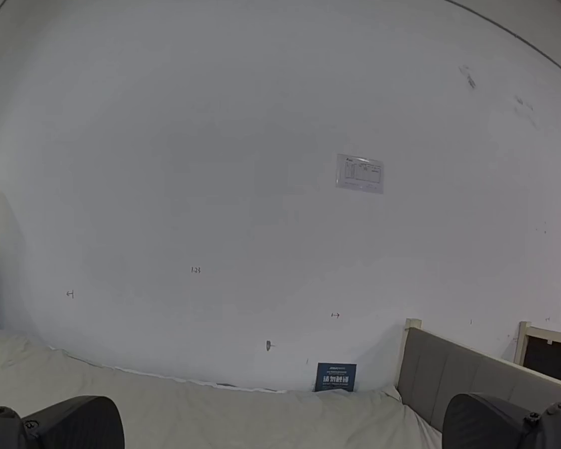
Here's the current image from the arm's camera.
measured distance the surface at 484,347 to the surface at 357,247: 0.91 m
the surface at 387,255 distance to camera: 1.21 m
camera-to-surface at 434,121 distance: 1.33 m
the surface at 484,347 observed depth: 1.15 m
the surface at 484,168 camera distance: 1.31 m
the surface at 357,247 depth estimate: 1.20 m
